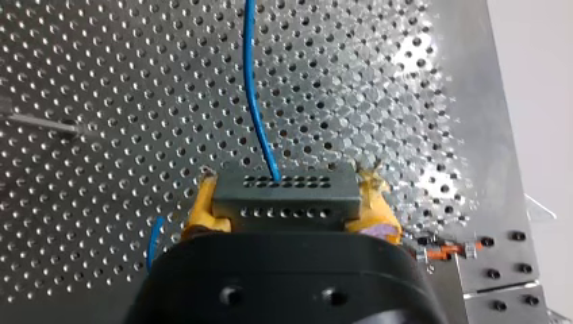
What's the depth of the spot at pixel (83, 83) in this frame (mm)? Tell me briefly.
The depth of the spot at pixel (83, 83) is 415 mm.
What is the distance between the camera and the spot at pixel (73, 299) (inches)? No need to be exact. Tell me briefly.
The camera sees the spot at pixel (73, 299) at a depth of 16 in.
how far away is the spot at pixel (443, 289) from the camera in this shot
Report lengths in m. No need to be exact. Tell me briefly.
From where the picture was taken, the spot at pixel (443, 289) is about 0.40 m away.
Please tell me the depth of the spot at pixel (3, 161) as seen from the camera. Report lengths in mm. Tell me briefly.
The spot at pixel (3, 161) sits 418 mm from the camera.
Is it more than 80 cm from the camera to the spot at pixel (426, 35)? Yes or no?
No.
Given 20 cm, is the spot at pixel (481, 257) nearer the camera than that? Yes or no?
No.
